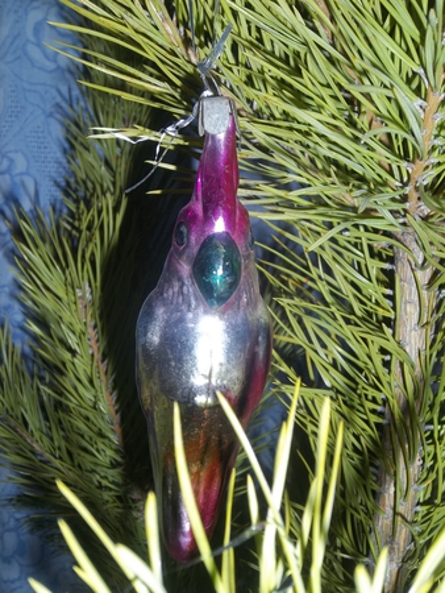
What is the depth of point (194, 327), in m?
0.237
